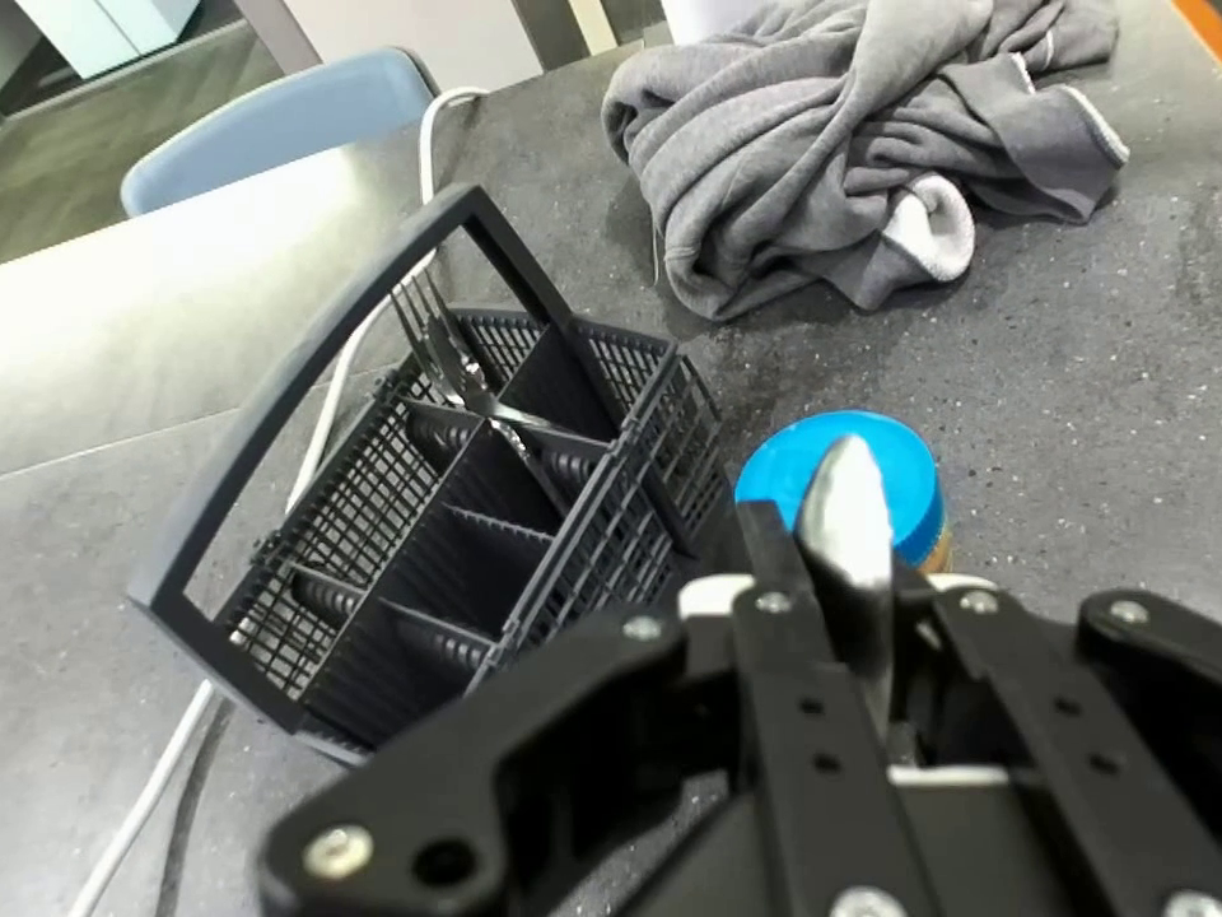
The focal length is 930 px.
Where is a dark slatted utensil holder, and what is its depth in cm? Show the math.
Position in the image: (425, 571)
Edges: (277, 723), (601, 325)
Span in pixels = sqrt((601 - 277)**2 + (723 - 325)**2) = 513 px
Real span ~ 22.5 cm
Distance from the camera = focal length * real span / span in pixels = 930 * 22.5 / 513 = 40.8 cm
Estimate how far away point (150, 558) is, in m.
0.32
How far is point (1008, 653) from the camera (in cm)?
11.3
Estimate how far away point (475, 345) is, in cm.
50.6
